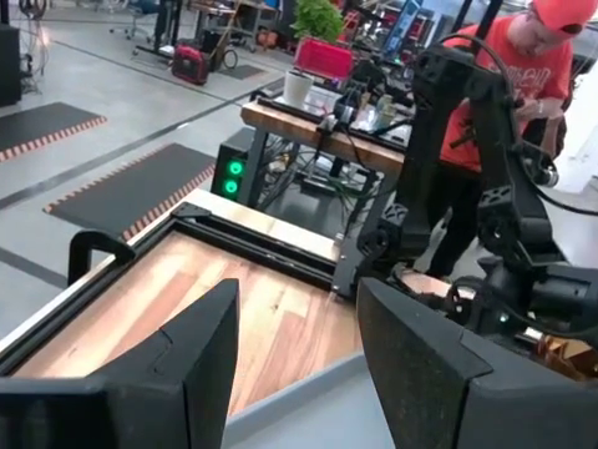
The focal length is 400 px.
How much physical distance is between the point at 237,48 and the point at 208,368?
21.496 ft

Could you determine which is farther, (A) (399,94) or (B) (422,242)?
(A) (399,94)

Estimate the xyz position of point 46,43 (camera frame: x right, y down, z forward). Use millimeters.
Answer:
(-3114, -2242, 4716)

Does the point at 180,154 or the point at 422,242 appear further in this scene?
the point at 180,154

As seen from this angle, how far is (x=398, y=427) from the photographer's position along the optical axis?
8.4 centimetres

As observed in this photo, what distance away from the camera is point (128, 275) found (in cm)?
59.4

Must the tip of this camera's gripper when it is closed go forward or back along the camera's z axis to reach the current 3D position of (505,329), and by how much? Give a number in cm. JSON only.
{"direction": "forward", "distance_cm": 37.1}

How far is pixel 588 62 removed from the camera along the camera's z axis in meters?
4.82

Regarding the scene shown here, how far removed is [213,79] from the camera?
5.64 meters

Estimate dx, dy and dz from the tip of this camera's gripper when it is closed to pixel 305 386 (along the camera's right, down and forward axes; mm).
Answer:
(7, 179, 388)

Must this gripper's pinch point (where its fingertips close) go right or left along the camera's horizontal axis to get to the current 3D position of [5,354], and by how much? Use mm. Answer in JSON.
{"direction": "left", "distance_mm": 318}

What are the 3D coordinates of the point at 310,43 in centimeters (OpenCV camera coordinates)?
(5.4, -88.7, 198.5)

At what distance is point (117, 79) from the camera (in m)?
4.44

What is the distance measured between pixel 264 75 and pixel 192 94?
5.379 ft

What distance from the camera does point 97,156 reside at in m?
2.75

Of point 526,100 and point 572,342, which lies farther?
point 526,100

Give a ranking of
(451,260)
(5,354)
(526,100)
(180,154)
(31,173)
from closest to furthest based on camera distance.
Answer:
(5,354) < (526,100) < (451,260) < (31,173) < (180,154)

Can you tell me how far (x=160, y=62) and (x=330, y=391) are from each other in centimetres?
594.5

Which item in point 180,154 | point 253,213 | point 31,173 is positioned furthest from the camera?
point 180,154

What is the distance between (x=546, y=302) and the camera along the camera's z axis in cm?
45.8

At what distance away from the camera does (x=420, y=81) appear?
1.958 feet

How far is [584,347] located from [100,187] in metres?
2.48

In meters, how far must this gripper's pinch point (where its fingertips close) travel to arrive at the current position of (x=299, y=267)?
0.62

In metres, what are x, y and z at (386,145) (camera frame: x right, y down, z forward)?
(0.373, -0.340, 1.772)

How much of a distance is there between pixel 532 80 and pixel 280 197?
1615mm

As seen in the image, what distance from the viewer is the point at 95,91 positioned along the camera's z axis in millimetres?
3864

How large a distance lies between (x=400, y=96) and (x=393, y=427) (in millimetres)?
2423
